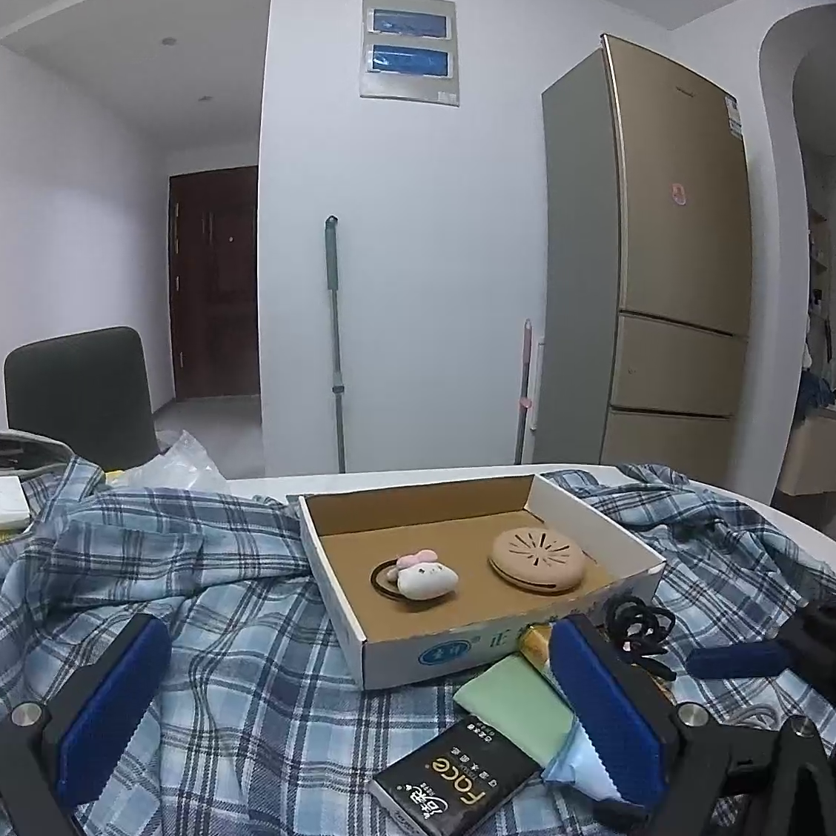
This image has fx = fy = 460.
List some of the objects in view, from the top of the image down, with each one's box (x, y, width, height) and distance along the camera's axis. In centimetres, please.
gold refrigerator: [533, 36, 219, 447]; 94.1 cm
dark office chair: [4, 327, 155, 144]; 88.3 cm
clear plastic bag: [108, 431, 122, 62]; 42.3 cm
shallow cardboard box: [298, 476, 367, 213]; 22.1 cm
round beige case: [489, 527, 97, 67]; 33.9 cm
black coiled cable: [605, 594, 71, 88]; 26.2 cm
green packet: [454, 654, 120, 113]; 21.8 cm
light blue packet: [543, 720, 78, 81]; 15.6 cm

